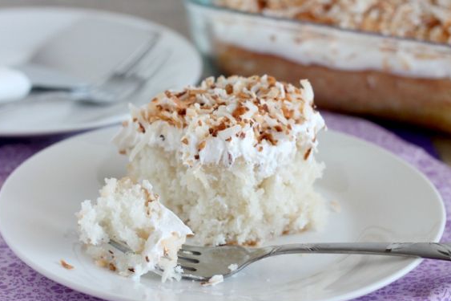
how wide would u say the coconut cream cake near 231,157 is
About 7.0 centimetres
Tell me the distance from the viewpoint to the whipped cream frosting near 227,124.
About 45.2 centimetres
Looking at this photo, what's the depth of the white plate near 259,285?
About 43.3 centimetres
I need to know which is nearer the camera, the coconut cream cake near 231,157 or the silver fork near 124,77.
The coconut cream cake
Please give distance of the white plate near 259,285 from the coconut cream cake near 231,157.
About 5.3 centimetres
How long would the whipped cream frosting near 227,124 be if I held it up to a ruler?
About 8.3 centimetres
